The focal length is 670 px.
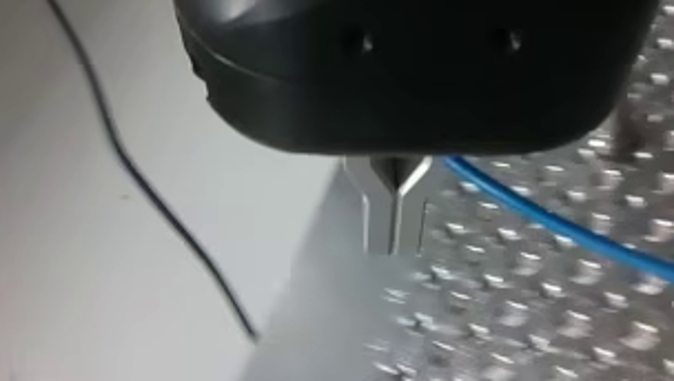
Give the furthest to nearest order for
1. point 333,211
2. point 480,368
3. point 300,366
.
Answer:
point 333,211 > point 300,366 > point 480,368

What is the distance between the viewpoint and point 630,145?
25.5 centimetres

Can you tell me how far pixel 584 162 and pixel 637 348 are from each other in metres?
0.078

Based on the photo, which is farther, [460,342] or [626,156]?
[626,156]

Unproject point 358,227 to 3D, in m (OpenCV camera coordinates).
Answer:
(0.009, 0.015, 0.276)

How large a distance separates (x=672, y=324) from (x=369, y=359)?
10.0 centimetres

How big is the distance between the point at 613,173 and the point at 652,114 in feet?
0.102

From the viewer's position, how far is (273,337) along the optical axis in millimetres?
258

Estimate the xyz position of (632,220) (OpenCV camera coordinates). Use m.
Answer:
(0.104, 0.011, 0.237)

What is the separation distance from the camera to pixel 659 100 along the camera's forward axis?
26.3 centimetres

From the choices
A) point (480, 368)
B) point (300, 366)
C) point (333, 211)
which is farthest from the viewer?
point (333, 211)

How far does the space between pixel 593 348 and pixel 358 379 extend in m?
0.079

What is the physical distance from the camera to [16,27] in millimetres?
1627

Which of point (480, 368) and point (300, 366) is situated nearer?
point (480, 368)

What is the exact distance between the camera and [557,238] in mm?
242

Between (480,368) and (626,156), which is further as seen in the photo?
(626,156)

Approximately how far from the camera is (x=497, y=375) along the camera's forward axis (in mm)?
220

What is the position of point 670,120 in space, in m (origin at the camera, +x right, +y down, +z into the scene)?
(0.126, -0.026, 0.255)

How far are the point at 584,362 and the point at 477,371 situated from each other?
0.110 feet

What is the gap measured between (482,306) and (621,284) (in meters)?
0.047

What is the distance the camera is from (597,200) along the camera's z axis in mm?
246

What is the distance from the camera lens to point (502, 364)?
0.727ft

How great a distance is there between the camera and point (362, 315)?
0.251 meters
